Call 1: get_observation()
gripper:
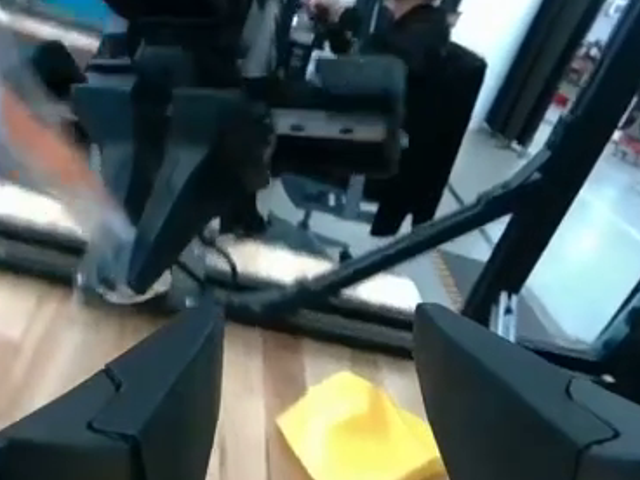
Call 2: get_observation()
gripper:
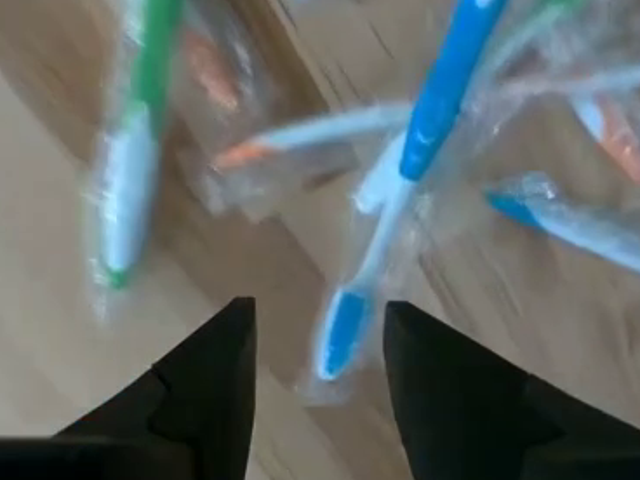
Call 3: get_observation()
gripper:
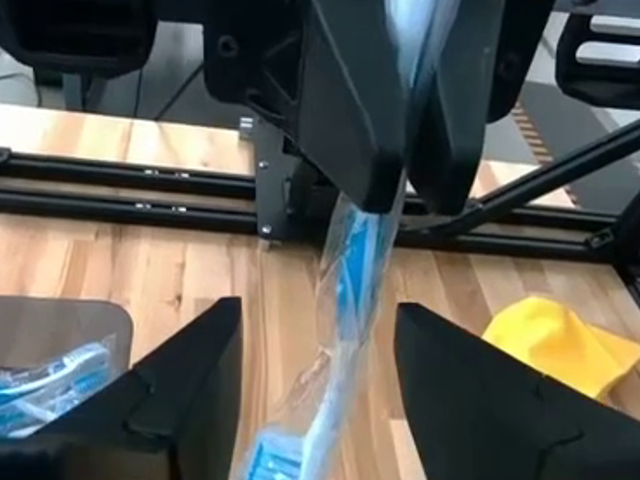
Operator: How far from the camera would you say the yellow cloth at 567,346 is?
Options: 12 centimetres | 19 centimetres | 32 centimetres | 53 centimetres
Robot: 53 centimetres
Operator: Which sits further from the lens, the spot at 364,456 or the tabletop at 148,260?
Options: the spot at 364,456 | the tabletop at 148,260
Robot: the tabletop at 148,260
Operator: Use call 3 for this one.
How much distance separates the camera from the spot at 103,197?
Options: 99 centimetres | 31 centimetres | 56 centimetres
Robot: 56 centimetres
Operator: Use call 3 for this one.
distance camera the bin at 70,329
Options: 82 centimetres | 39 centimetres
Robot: 39 centimetres
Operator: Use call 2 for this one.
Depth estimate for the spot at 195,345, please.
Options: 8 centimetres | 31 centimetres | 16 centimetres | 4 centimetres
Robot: 8 centimetres
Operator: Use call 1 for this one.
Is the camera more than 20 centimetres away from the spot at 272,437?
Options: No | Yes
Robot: Yes
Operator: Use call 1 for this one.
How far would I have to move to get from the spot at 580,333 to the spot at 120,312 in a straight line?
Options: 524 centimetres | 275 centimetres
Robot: 275 centimetres
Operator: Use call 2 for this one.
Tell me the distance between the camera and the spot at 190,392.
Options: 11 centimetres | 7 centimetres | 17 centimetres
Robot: 7 centimetres
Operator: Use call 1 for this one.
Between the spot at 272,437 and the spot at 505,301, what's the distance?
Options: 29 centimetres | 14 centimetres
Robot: 29 centimetres
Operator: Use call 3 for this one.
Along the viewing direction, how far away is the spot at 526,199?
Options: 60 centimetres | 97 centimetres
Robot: 60 centimetres
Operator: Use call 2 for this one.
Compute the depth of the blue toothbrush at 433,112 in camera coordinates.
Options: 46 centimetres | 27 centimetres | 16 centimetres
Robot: 16 centimetres
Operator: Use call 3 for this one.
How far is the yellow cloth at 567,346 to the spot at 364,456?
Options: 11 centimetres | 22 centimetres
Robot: 22 centimetres
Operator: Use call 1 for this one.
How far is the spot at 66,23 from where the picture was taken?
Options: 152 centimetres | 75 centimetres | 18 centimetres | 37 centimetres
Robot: 152 centimetres
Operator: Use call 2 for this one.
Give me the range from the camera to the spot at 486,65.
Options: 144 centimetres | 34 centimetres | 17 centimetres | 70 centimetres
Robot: 17 centimetres
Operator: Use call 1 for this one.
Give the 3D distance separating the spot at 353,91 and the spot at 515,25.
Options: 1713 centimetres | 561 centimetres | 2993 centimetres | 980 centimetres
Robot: 561 centimetres
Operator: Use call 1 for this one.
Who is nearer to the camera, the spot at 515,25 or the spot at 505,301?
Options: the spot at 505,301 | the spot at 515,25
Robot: the spot at 505,301
